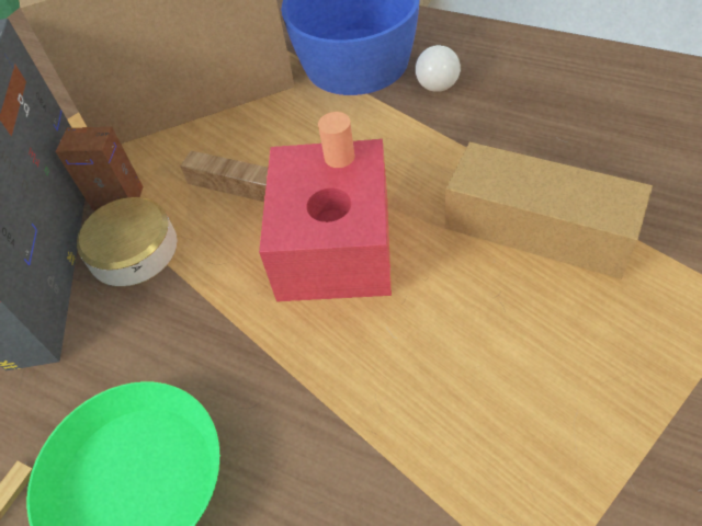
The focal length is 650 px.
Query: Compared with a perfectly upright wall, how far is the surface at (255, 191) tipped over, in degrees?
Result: 0 degrees
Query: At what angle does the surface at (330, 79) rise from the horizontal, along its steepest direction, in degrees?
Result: 77 degrees
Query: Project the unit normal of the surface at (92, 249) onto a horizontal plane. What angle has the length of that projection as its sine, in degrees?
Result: 0 degrees
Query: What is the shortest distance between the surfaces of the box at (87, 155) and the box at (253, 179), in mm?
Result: 47 mm
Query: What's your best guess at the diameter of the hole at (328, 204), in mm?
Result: 37 mm
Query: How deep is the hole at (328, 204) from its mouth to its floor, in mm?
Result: 28 mm
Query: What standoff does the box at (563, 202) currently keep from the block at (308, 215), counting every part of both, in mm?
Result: 52 mm
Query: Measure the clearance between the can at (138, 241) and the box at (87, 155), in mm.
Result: 12 mm
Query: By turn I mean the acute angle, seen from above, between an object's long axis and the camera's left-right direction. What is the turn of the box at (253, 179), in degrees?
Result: 21 degrees
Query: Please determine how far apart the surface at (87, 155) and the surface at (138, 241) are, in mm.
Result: 95 mm
